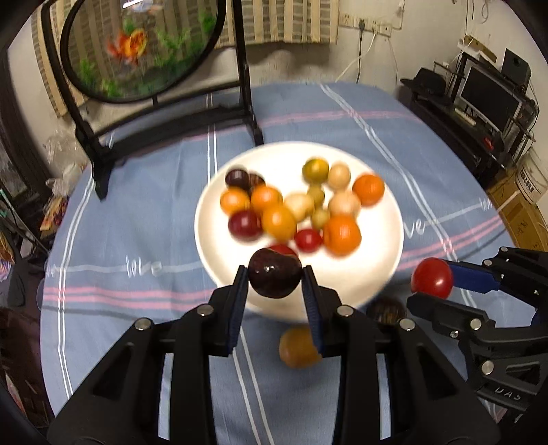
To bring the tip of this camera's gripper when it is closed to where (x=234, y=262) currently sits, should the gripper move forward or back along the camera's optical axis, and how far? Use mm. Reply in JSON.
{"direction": "forward", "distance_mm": 100}

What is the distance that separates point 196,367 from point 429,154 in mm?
477

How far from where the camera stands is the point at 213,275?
196 millimetres

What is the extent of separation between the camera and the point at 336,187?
0.276 m

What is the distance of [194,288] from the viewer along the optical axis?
0.726 feet

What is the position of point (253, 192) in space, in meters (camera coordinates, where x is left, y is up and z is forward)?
(0.024, 0.030, 0.253)

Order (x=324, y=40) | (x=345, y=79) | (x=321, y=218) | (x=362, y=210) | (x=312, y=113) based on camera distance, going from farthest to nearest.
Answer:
(x=345, y=79) → (x=324, y=40) → (x=312, y=113) → (x=362, y=210) → (x=321, y=218)

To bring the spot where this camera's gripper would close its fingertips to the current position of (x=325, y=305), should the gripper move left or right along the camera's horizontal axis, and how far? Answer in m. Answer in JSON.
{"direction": "right", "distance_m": 0.023}

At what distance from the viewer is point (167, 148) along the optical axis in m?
0.376

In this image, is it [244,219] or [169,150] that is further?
[169,150]

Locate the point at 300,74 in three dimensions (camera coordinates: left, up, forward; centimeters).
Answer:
(-13.6, 72.4, 88.8)

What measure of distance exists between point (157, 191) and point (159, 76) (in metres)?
0.205

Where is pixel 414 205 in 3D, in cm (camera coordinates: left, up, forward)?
(-21.5, 1.8, 26.9)

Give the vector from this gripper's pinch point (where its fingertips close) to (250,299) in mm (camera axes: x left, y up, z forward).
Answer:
(22, -44, 59)

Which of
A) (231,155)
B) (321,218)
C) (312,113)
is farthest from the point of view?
(312,113)

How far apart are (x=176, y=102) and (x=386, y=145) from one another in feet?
1.303

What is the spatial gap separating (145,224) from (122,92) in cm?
24.3

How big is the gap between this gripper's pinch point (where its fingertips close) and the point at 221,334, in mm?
66

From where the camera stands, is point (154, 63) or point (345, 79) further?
point (345, 79)

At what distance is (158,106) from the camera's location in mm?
301

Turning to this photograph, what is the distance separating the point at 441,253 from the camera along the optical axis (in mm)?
223

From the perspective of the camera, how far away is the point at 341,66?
0.857m

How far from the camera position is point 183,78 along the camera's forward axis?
0.922 ft

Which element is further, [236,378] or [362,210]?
[362,210]

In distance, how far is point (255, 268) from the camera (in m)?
0.112

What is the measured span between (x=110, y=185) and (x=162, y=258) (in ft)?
0.794

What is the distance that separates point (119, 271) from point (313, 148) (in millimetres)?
340
